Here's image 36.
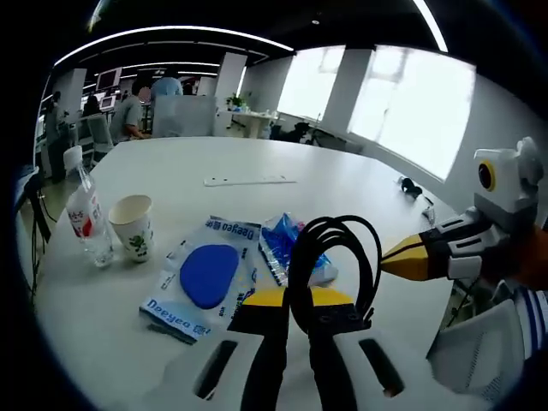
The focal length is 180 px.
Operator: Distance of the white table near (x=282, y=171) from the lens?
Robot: 0.64 m
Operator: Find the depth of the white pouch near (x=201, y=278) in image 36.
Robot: 0.21 m
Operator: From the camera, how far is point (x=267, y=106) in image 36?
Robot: 4.34 m
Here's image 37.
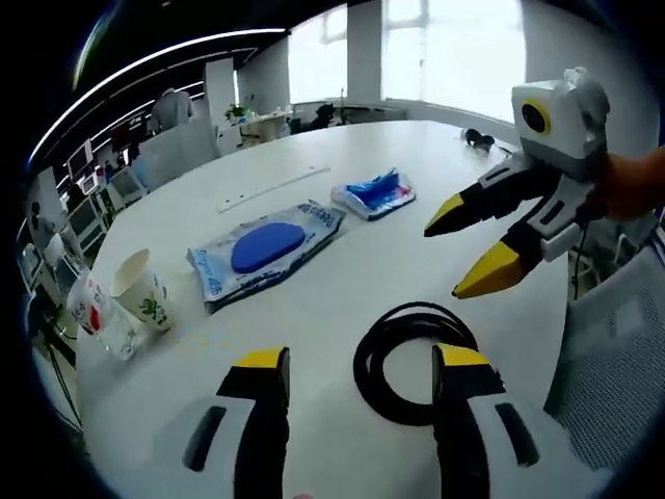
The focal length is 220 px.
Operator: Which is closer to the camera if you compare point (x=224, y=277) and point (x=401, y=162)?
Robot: point (x=224, y=277)
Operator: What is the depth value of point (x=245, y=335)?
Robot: 0.19 m
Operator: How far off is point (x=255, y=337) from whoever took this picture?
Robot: 0.19 m
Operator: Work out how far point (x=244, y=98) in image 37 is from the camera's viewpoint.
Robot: 4.27 m
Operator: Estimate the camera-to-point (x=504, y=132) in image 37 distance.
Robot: 1.54 m
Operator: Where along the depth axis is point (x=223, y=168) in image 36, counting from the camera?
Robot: 0.54 m
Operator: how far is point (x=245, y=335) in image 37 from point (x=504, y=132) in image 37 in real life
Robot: 2.47 m
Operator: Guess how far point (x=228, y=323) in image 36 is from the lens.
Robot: 0.17 m
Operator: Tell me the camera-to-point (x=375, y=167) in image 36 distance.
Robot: 1.34 m
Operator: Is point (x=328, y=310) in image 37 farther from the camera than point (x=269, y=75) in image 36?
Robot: no
